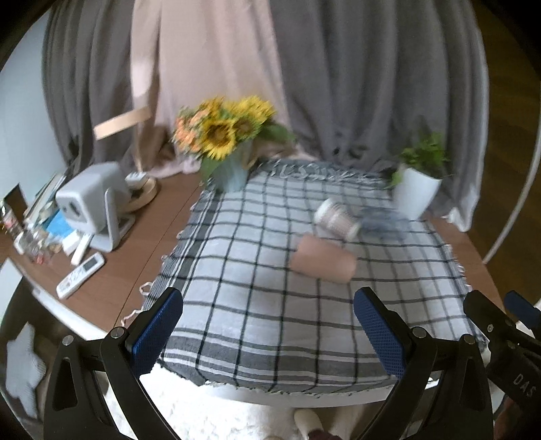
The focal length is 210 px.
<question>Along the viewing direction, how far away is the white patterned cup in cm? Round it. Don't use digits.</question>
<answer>forty-three centimetres</answer>
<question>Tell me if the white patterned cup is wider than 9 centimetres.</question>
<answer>nope</answer>
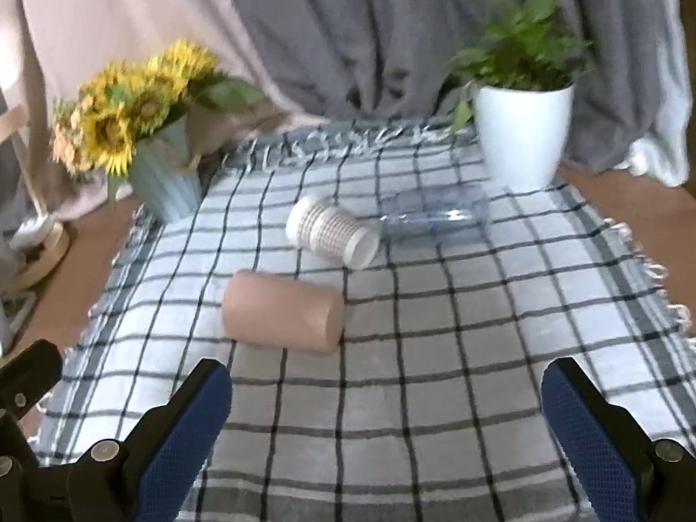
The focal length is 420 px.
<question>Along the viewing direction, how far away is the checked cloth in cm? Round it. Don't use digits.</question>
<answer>thirty-five centimetres</answer>
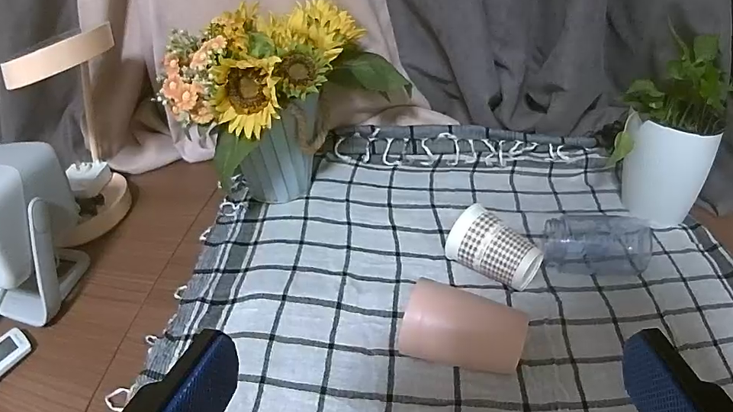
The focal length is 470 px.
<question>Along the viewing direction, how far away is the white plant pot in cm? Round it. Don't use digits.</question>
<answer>fifty-seven centimetres</answer>
